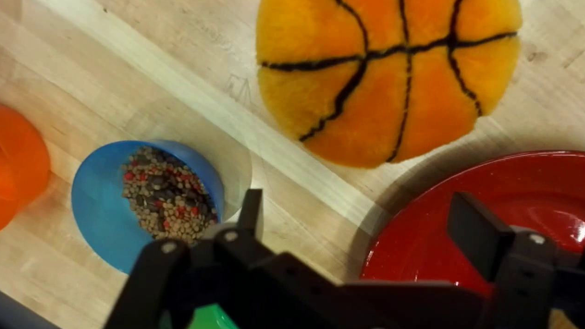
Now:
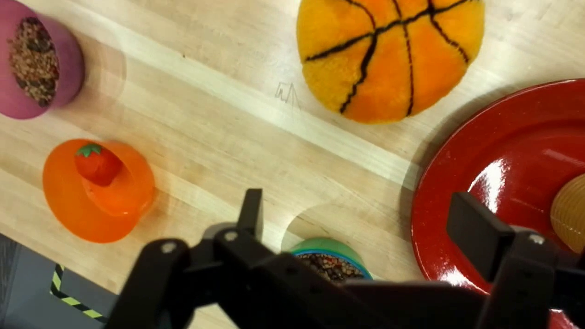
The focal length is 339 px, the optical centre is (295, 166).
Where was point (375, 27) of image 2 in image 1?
[368, 49]
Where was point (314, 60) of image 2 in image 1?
[273, 69]
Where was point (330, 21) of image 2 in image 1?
[304, 21]
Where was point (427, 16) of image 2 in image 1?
[444, 48]
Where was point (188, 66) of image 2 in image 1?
[109, 24]
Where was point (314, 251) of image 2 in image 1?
hidden
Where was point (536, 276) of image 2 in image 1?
on the gripper
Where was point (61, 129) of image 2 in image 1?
out of view
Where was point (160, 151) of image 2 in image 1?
[62, 128]
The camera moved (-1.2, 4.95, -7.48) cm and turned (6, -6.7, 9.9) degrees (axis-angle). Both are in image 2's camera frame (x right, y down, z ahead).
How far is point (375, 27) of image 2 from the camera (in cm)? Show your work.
Same point in image 1: (368, 49)
Lens distortion: small
With the camera's turn undone = (368, 49) rotated by (-6, 6.7, -9.9) degrees = (389, 71)
Disparity in y = 71 - 27 = 44 px
Pixels from centre = 71 - 166 = -95 px
Depth = (focal length × move down - pixels from centre × move ahead) / disparity = (339 × 4.95 - (-95) × (-7.48)) / 44 = (1678.05 - 710.6) / 44 = 967.45 / 44 = 22.0 cm
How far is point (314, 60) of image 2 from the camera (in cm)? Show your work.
Same point in image 1: (273, 69)
Lens distortion: small
With the camera's turn undone = (273, 69) rotated by (-6, 6.7, -9.9) degrees = (300, 108)
Disparity in y = 108 - 60 = 48 px
Pixels from centre = 108 - 166 = -58 px
Depth = (focal length × move down - pixels from centre × move ahead) / disparity = (339 × 4.95 - (-58) × (-7.48)) / 48 = (1678.05 - 433.84) / 48 = 1244.21 / 48 = 25.9 cm
